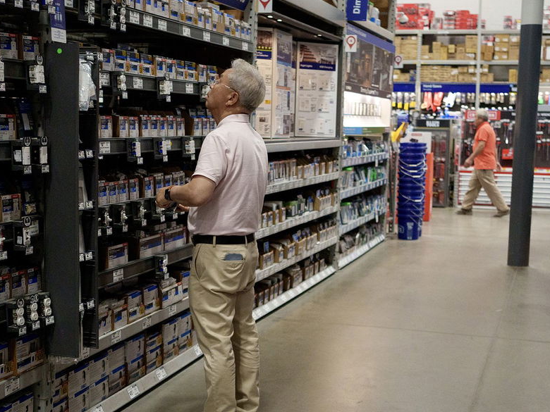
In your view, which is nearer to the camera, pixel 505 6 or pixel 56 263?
pixel 56 263

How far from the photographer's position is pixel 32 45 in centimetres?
324

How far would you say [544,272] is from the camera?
8.14 m

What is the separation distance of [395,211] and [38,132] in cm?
799

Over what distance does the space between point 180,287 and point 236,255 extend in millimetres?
1265

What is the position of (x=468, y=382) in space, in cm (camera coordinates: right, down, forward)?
(118, 108, 464)

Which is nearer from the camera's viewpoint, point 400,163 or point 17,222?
point 17,222

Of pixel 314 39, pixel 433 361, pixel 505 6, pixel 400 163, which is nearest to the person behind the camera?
pixel 433 361

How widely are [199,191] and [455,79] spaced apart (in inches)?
559

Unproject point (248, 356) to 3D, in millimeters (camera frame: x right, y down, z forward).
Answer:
(-131, 745, 3825)

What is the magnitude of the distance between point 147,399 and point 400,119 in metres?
10.3

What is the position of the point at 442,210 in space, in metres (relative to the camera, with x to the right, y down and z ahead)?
(3.01, 0.09, 13.71)

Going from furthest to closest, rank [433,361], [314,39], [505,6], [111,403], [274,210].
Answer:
[505,6]
[314,39]
[274,210]
[433,361]
[111,403]

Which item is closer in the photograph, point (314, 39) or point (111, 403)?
point (111, 403)

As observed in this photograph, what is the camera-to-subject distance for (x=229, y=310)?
3645 millimetres

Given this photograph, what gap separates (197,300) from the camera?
3645 mm

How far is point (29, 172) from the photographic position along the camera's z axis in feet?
10.6

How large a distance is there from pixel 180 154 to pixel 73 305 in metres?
1.55

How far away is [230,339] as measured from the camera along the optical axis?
3.68m

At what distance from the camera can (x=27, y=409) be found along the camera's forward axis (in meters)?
3.50

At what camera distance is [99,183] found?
12.6ft

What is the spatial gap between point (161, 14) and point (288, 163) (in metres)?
2.60

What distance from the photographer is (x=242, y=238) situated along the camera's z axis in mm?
3597
